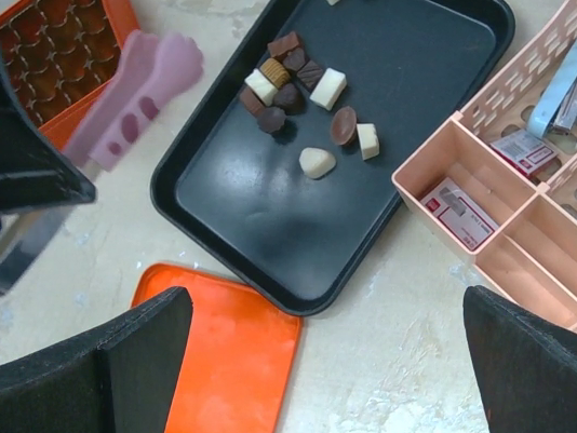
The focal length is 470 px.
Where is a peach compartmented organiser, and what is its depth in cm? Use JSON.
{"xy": [542, 267], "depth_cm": 38.0}
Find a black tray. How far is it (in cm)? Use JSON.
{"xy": [415, 37], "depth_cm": 45.8}
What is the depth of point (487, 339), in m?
0.13
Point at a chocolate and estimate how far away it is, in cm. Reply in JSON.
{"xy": [346, 116], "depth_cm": 44.4}
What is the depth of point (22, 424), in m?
0.07
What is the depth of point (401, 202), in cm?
41.4
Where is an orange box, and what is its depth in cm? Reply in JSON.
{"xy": [63, 31], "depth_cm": 54.5}
